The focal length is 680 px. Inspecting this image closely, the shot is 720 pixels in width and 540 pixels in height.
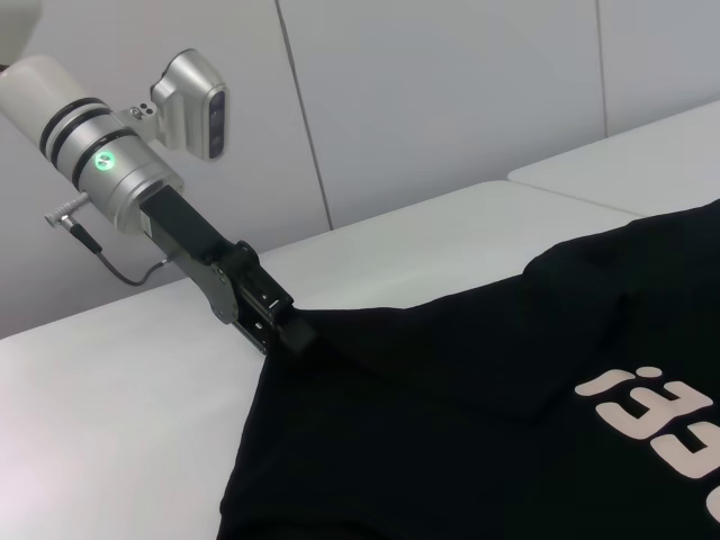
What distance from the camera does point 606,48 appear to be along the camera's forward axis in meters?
0.868

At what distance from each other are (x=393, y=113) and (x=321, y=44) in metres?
0.115

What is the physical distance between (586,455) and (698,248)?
0.835 ft

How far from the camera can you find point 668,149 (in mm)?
781

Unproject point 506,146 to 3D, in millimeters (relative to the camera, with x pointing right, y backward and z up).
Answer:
(178, -869, 159)

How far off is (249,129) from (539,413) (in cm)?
50.3

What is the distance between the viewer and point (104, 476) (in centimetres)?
41.7

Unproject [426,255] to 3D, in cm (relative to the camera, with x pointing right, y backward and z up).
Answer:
(5.6, -63.4, 1.4)

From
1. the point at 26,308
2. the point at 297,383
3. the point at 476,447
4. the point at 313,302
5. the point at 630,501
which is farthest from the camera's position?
the point at 26,308

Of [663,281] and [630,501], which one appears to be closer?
[630,501]

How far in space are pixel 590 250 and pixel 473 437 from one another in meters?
0.240

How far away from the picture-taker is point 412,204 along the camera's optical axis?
84.8 centimetres

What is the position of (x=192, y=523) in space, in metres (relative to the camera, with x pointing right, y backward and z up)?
(-0.091, -0.360, -0.132)

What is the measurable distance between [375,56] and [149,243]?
1.086 ft

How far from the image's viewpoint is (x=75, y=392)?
1.734 feet

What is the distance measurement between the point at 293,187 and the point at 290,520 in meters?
0.513

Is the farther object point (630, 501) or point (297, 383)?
point (297, 383)

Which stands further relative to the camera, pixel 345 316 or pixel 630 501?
pixel 345 316

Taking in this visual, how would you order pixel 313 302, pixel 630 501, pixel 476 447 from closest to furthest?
pixel 630 501
pixel 476 447
pixel 313 302

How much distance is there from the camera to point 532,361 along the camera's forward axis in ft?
1.389

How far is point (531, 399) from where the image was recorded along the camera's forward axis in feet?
1.275

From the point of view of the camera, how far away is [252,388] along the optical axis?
476mm

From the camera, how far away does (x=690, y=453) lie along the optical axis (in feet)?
1.065
